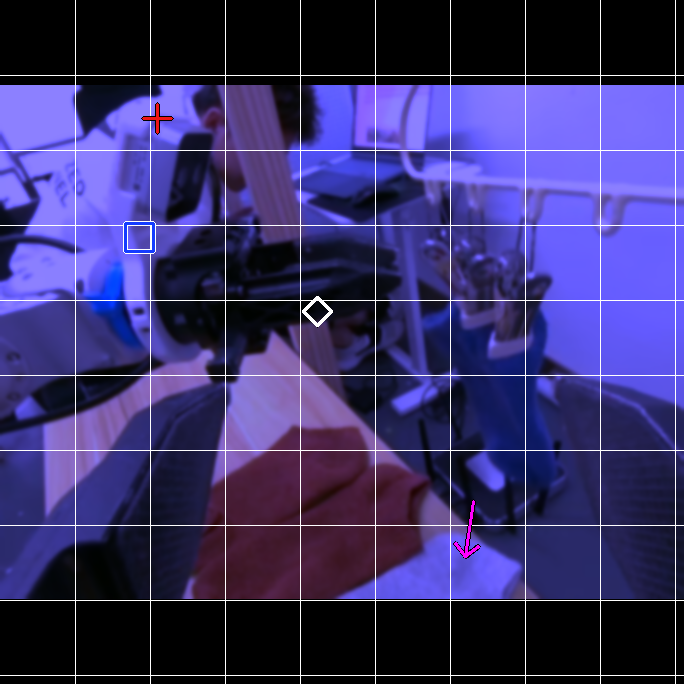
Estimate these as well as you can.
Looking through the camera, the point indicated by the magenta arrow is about 32.1 centimeters away.
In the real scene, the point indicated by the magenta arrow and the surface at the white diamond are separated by 21.7 centimeters, point to point.
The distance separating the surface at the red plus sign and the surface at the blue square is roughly 5.1 centimeters.
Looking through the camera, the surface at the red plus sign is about 19.6 centimeters away.
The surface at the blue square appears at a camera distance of 21.3 centimeters.
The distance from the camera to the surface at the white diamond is 21.4 centimeters.
